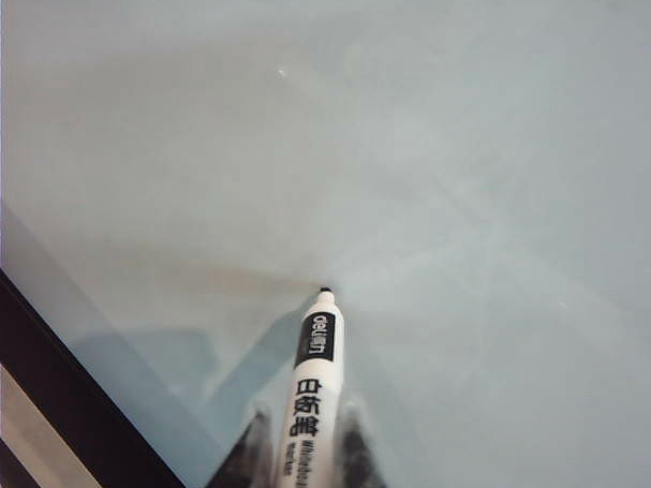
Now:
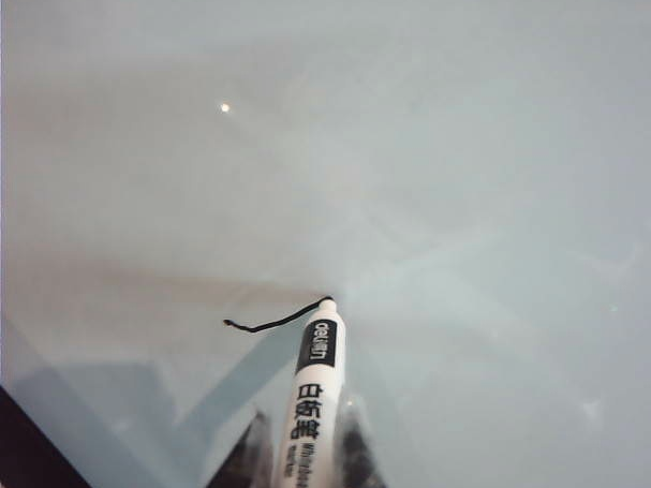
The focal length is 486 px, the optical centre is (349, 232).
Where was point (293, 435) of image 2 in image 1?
on the gripper
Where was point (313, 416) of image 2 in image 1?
on the gripper
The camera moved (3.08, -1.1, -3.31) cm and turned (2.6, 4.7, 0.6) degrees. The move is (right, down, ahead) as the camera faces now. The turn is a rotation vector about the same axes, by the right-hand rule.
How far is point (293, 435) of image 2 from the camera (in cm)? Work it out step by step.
In image 1: it moves with the camera, so can't triangulate
Estimated depth ≈ 9.6 cm
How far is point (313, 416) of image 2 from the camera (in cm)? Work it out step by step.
In image 1: it moves with the camera, so can't triangulate
Estimated depth ≈ 10.1 cm
